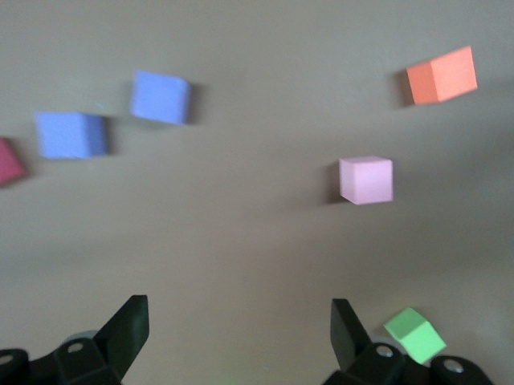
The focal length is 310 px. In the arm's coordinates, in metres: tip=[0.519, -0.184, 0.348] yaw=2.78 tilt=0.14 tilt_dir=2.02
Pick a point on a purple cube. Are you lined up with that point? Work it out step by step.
Purple cube: pixel (159, 95)
Where the gripper would land: (230, 194)
Error right in the image ≈ -0.090 m
Error up in the image ≈ 0.148 m
Image right, in the arm's axes = (cos(yaw), sin(yaw)) = (cos(2.78), sin(2.78)) = (-0.935, 0.354)
Image up, in the arm's axes = (-sin(yaw), cos(yaw)) = (-0.354, -0.935)
Move = error right × image right + error up × image up = -0.090 × (-0.935, 0.354) + 0.148 × (-0.354, -0.935) = (0.032, -0.170) m
Target = tip + move = (0.519, -0.184) + (0.032, -0.170) = (0.551, -0.354) m
Length of the move = √(0.032² + (-0.170)²) = 0.173 m
Lined up (within 0.02 m)? 0.173 ≥ 0.02, so no
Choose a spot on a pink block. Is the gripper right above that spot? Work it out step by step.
Pink block: pixel (366, 176)
Where the gripper would land: (230, 194)
Error right in the image ≈ 0.201 m
Error up in the image ≈ 0.032 m
Image right, in the arm's axes = (cos(yaw), sin(yaw)) = (cos(2.78), sin(2.78)) = (-0.935, 0.354)
Image up, in the arm's axes = (-sin(yaw), cos(yaw)) = (-0.354, -0.935)
Move = error right × image right + error up × image up = 0.201 × (-0.935, 0.354) + 0.032 × (-0.354, -0.935) = (-0.199, 0.041) m
Target = tip + move = (0.519, -0.184) + (-0.199, 0.041) = (0.320, -0.143) m
Length of the move = √((-0.199)² + 0.041²) = 0.203 m
Lined up (within 0.02 m)? 0.203 ≥ 0.02, so no
